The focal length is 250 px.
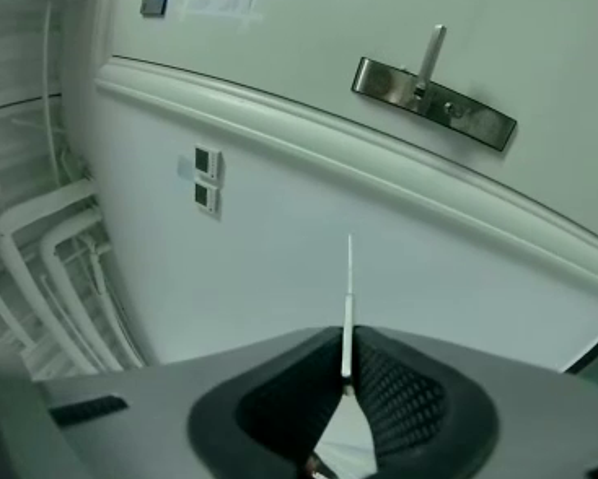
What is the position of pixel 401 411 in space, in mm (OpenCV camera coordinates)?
(30, 57, 68)

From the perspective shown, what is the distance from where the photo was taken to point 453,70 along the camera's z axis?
32.3 cm

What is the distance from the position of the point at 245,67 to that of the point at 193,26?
0.204m

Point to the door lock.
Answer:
(434, 105)

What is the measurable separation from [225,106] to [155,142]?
333 millimetres

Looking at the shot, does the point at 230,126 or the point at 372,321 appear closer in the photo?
the point at 230,126

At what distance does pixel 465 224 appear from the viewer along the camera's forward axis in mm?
436

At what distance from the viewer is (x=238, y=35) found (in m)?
0.450

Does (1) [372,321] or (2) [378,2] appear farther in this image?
(1) [372,321]

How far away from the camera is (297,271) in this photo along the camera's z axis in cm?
71.8

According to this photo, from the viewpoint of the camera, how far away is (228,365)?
7.3cm

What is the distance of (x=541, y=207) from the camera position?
0.368 metres

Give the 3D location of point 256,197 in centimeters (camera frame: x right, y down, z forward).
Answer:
(-11.3, -10.8, 65.1)

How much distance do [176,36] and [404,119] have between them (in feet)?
2.047

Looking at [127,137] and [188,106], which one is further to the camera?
[127,137]

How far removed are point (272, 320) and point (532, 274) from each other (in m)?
0.816

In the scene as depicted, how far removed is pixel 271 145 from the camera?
0.527 meters

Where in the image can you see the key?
[349,284]

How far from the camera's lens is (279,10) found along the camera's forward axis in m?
0.390
